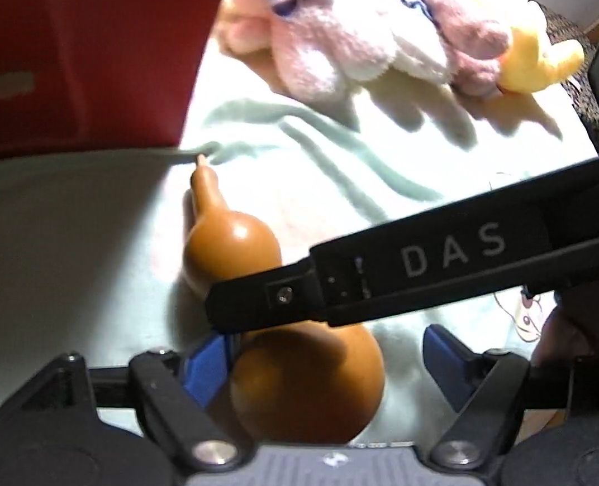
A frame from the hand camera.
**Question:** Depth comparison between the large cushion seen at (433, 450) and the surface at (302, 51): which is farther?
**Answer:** Not in the image.

